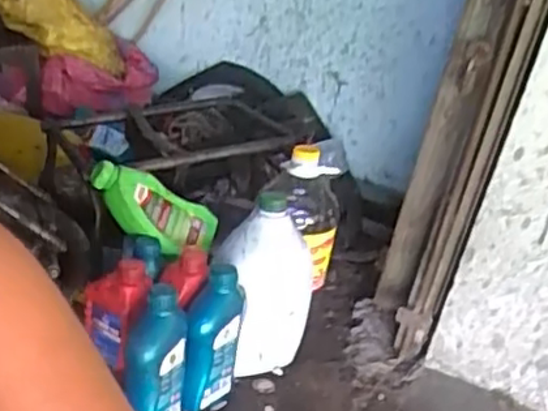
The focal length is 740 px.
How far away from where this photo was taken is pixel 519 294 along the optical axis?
49.74 inches

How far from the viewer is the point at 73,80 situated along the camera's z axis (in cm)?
186.2

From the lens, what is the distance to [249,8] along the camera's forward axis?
1923 millimetres

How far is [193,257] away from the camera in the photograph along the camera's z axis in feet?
3.760

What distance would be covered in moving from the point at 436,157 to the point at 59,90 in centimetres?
98.6

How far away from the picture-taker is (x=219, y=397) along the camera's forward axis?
1166 millimetres

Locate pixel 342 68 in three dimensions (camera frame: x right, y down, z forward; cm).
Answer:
(15.5, -32.5, 192.1)

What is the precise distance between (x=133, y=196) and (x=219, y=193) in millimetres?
589

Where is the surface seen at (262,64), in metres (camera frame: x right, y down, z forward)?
(-0.038, -0.356, 1.999)

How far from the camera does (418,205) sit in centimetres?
142.0

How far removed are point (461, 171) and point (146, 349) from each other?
1.958 ft

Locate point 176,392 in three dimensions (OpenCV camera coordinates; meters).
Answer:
(-0.145, 0.279, 1.081)

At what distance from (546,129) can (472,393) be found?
17.91 inches

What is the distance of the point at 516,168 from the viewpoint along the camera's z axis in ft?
4.001

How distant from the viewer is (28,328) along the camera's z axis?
0.330 metres

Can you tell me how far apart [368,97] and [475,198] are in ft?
2.333

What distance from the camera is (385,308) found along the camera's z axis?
1.453 metres

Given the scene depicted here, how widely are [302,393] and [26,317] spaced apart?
988 millimetres
